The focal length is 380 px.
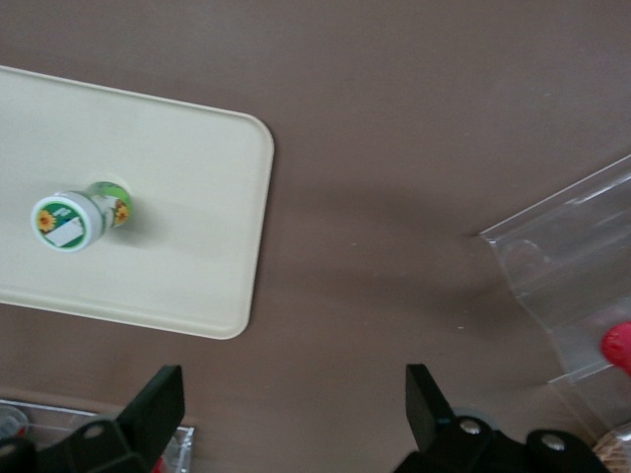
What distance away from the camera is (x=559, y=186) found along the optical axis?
16.32 inches

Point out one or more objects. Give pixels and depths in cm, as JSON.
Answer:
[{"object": "tray", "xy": [187, 187], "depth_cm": 41.5}, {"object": "gum", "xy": [74, 219], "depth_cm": 34.0}]

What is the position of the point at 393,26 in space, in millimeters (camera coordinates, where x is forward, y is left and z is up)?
(366, -72, 205)

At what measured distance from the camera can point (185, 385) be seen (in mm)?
500

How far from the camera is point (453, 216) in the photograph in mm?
426

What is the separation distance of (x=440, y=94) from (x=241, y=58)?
0.20 m

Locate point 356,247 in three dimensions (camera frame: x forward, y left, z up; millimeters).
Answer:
(438, -42, -12)

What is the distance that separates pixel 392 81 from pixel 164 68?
0.23 metres

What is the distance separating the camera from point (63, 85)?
38.2cm

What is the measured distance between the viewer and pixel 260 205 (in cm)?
41.9

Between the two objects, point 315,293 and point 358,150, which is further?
point 315,293

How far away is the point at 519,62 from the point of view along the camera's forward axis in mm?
375

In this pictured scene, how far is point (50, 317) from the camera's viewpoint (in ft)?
1.53

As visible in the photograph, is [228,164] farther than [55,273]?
No

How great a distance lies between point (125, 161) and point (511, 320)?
487mm

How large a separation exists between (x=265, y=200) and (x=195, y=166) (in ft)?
0.27

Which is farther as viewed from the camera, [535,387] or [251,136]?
[535,387]

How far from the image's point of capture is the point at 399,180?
16.28 inches
